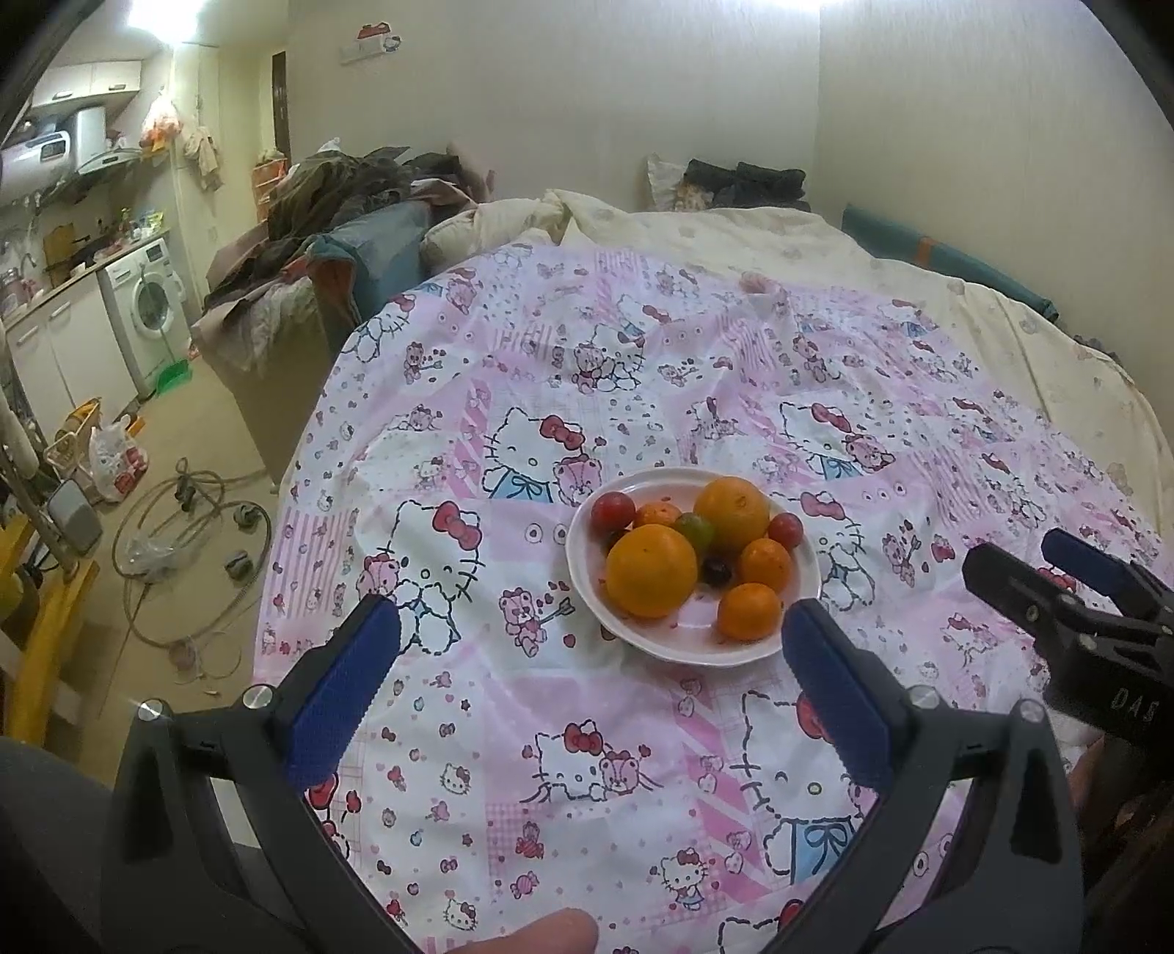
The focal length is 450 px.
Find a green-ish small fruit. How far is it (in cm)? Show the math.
Location: (695, 530)
Edges: (681, 513), (710, 547)
Span in pixels = sqrt((710 - 681)^2 + (547 - 513)^2) = 45 px
Actual span ≈ 3.3 cm
Depth = focal length * actual span / span in pixels = 450 * 3.3 / 45 = 33.0 cm
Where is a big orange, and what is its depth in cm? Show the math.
Location: (651, 571)
Edges: (615, 543), (683, 603)
Span in pixels = sqrt((683 - 615)^2 + (603 - 543)^2) = 91 px
Actual span ≈ 6.2 cm
Depth = focal length * actual span / span in pixels = 450 * 6.2 / 91 = 30.7 cm
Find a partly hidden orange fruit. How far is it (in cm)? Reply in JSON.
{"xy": [659, 514], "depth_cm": 34.6}
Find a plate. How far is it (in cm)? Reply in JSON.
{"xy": [734, 657], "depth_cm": 25.8}
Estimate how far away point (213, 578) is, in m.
0.824
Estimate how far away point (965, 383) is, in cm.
59.8
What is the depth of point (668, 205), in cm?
142.3
